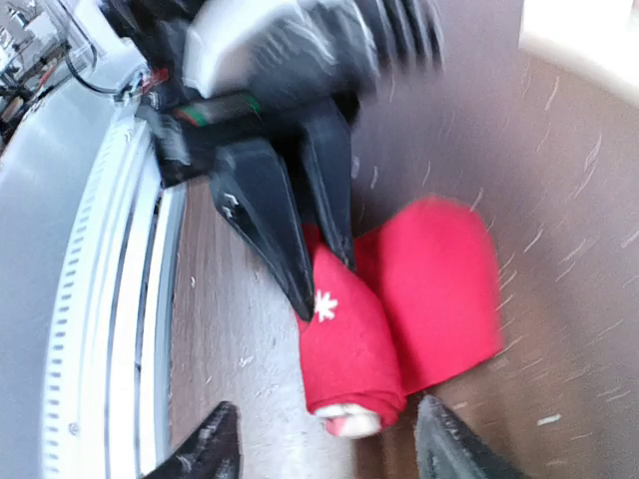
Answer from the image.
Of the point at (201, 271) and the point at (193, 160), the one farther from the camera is the point at (201, 271).
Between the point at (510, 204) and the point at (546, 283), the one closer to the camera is the point at (546, 283).
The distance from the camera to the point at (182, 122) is 4.5 inches.
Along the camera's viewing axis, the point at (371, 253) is 6.8 inches out.
